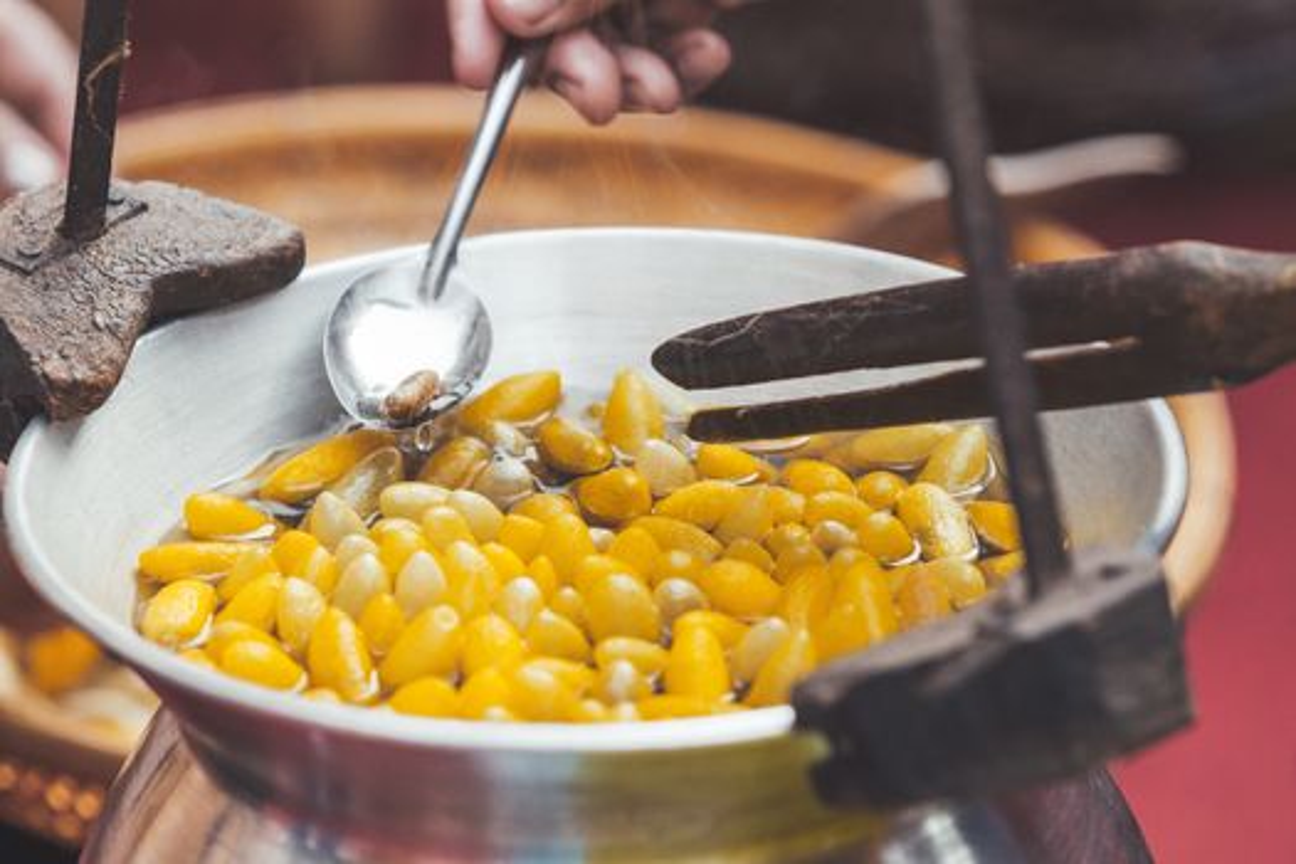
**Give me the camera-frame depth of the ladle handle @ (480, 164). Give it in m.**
0.692 metres or so.

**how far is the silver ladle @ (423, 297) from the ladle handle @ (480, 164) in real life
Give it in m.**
~0.043 metres

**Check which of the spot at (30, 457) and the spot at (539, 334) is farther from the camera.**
the spot at (539, 334)

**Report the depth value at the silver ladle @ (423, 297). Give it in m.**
Close to 0.679 metres.

